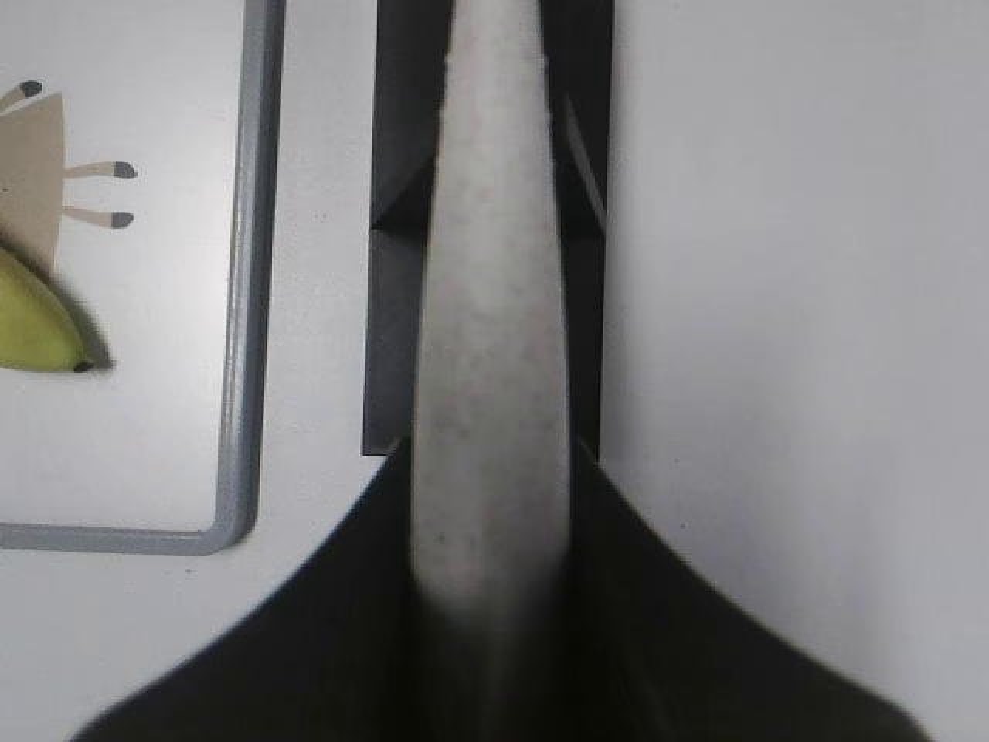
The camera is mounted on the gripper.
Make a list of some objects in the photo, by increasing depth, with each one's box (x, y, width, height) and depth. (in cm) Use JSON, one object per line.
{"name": "yellow-green banana", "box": [0, 247, 93, 124], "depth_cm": 22.2}
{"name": "white tray", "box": [0, 0, 283, 553], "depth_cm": 24.3}
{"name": "black rectangular holder", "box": [362, 0, 251, 454], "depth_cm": 25.0}

